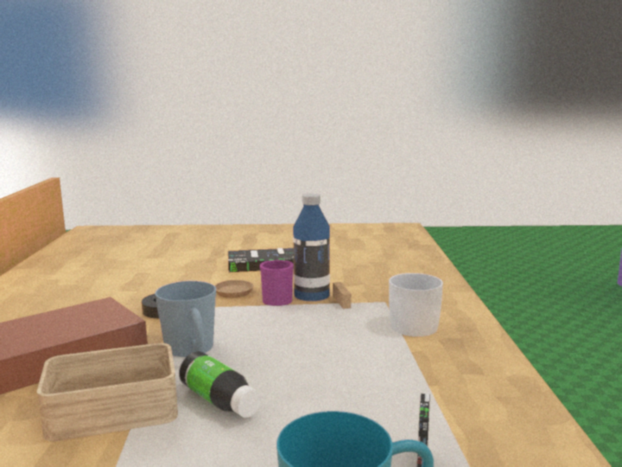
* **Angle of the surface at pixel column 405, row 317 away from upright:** 4°
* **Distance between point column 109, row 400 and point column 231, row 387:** 12 centimeters
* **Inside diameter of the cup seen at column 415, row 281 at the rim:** 7 centimeters
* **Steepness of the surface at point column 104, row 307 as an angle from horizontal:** 0°
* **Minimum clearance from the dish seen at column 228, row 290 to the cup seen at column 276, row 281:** 3 centimeters
